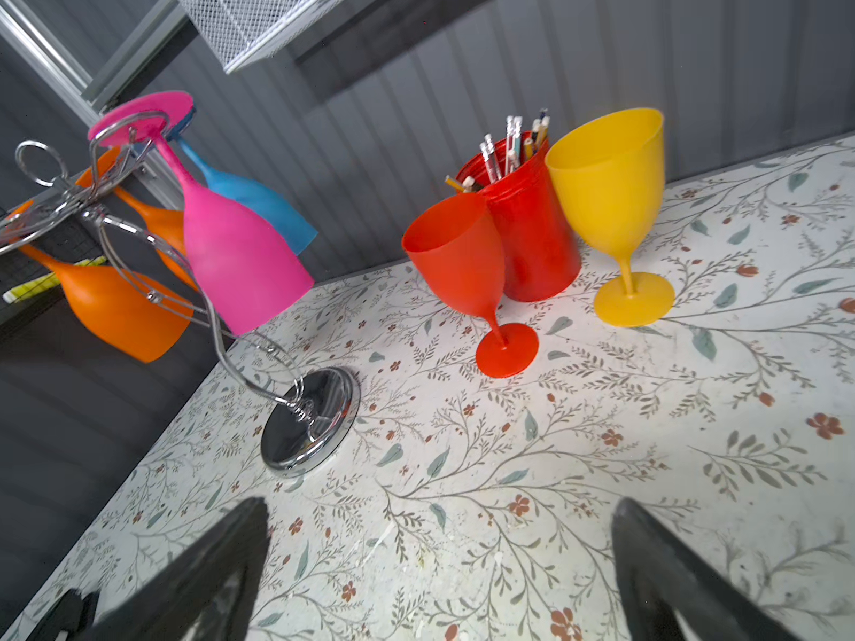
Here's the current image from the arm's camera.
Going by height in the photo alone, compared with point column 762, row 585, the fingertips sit higher.
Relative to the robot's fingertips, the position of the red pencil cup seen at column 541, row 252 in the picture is higher.
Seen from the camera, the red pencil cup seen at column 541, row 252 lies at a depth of 15.8 in.
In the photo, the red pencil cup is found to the right of the gripper.
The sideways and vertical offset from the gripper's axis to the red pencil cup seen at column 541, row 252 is 4.6 in right and 1.4 in down.
